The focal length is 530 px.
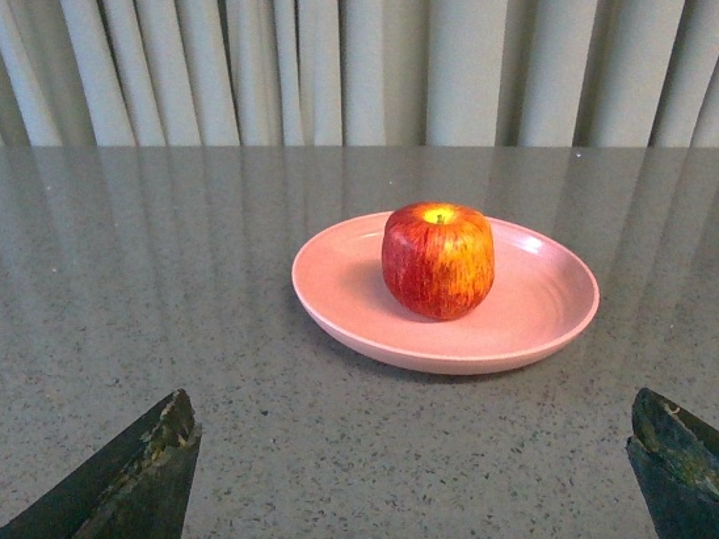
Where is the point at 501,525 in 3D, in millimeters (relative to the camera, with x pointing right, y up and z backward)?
(58, -105, -211)

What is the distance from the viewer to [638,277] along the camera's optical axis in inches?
16.06

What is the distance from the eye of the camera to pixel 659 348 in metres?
0.324

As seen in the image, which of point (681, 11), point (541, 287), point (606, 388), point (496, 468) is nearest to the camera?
point (496, 468)

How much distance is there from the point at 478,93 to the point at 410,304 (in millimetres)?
473

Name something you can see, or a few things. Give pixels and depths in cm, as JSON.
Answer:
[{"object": "apple", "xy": [436, 260], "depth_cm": 30.0}, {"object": "plate", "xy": [541, 311], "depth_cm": 34.1}]

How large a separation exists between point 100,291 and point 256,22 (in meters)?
0.429

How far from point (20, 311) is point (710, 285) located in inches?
19.75

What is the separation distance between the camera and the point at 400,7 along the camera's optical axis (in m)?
0.676

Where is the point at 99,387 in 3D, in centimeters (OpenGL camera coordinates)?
(-14.3, -6.5, -28.4)

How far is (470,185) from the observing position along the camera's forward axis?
1.968 ft

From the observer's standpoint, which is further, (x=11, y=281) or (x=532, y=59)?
(x=532, y=59)

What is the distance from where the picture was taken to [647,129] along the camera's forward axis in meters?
0.731

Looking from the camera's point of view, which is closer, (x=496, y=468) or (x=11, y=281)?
(x=496, y=468)

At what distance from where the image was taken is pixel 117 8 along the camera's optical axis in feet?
2.093

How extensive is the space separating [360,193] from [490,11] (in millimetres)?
296

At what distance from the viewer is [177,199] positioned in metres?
0.551

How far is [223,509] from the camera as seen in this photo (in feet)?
0.708
